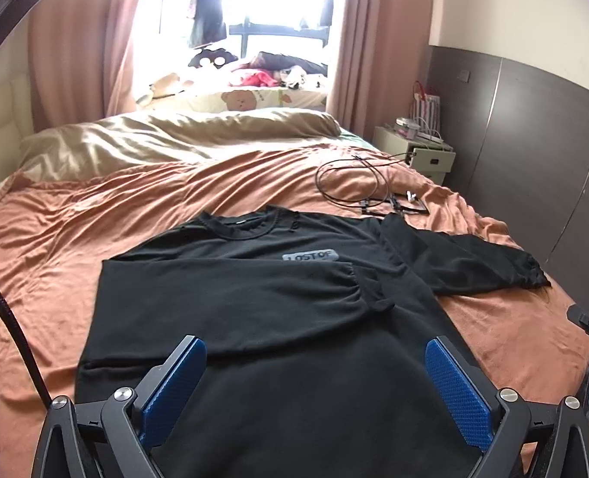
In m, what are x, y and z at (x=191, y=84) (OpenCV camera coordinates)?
(-0.584, -0.870, 1.228)

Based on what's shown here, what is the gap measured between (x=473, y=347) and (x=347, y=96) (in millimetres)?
1506

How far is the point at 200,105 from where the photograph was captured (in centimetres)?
127.6

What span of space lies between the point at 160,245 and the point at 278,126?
0.730m

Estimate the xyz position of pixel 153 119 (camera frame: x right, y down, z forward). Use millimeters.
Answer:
(-581, -495, 896)

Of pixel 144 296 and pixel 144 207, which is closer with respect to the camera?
pixel 144 296

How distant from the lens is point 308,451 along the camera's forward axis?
0.679ft

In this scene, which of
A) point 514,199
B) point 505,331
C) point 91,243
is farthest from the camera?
point 514,199

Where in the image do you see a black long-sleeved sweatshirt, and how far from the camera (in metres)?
[294, 349], 0.316 metres

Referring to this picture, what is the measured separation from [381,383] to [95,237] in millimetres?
656

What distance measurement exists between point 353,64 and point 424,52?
2.032ft

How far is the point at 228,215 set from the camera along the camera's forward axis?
1.925 feet

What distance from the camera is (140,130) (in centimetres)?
85.2

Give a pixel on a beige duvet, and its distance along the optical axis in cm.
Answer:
[173,142], 86.3 cm

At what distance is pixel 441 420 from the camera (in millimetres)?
221

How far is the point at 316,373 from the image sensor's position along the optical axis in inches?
11.29

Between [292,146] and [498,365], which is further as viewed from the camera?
[292,146]

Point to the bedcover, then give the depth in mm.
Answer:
(96, 237), 508 mm

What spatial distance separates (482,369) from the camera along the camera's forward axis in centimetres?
28.1

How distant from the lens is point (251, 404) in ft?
0.823
